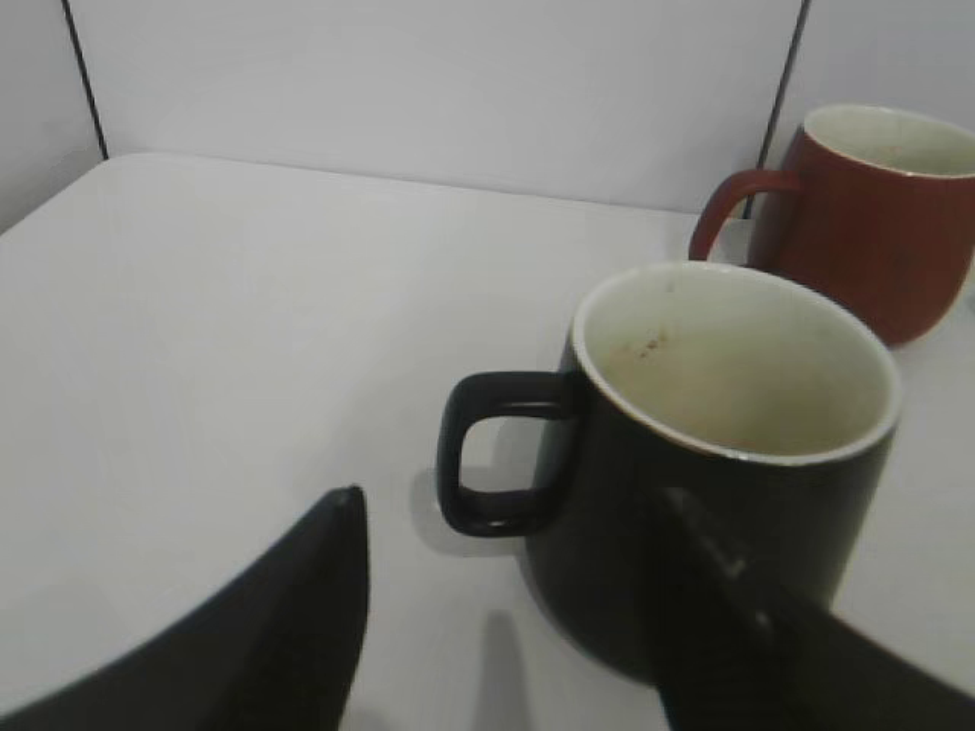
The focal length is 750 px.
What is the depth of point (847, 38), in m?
0.380
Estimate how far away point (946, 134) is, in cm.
33.5
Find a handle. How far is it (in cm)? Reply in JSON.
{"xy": [485, 395], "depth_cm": 19.2}
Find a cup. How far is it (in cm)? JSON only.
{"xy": [716, 381], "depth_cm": 23.8}
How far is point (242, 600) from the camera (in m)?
0.081
